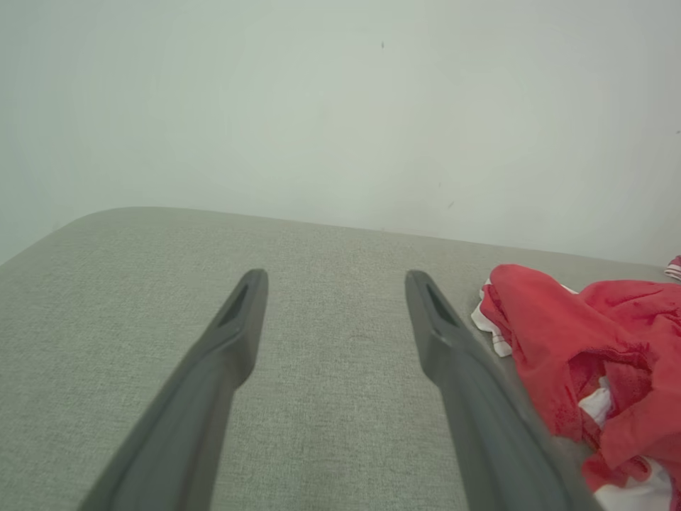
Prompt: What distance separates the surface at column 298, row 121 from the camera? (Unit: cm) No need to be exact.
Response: 60 cm

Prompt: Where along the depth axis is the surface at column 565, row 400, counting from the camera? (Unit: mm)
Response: 229 mm

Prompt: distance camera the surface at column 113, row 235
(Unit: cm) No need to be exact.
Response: 38 cm

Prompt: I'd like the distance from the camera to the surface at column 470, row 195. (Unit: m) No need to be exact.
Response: 0.68 m

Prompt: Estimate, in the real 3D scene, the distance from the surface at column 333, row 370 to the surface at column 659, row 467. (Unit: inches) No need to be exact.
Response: 8 in

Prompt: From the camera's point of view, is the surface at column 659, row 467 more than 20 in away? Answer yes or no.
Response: no

